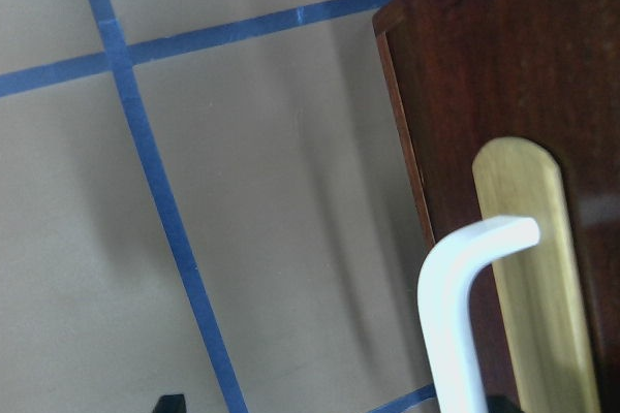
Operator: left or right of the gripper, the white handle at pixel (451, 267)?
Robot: right
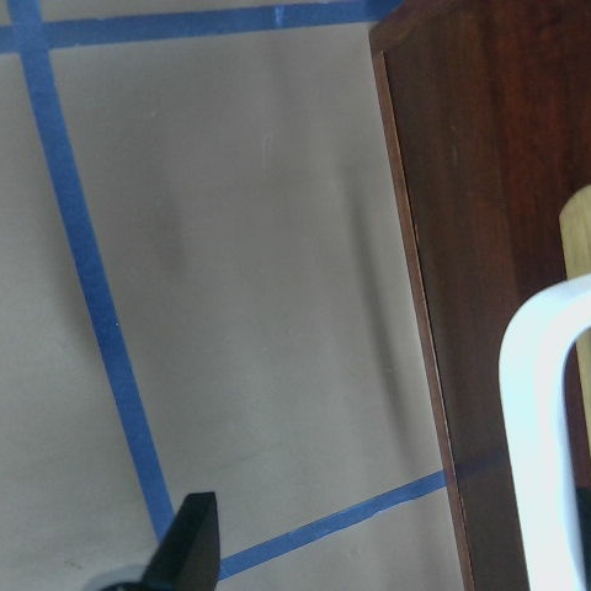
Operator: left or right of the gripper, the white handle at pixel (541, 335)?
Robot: right
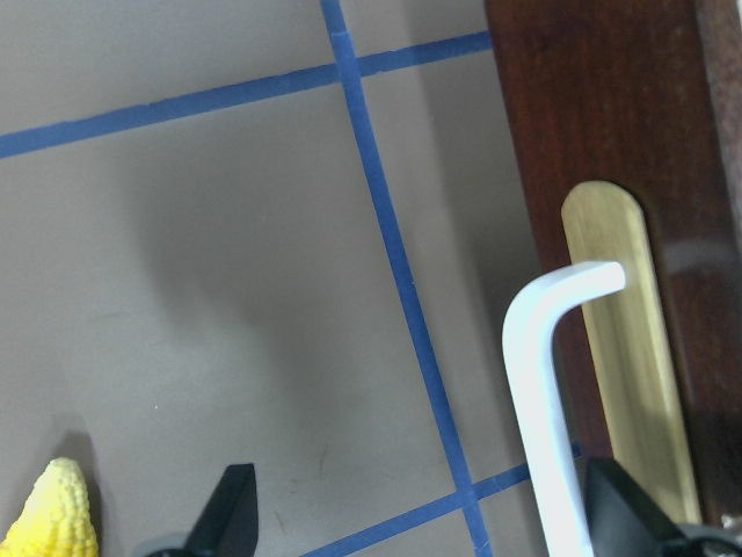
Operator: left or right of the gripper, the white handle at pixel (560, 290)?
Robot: right
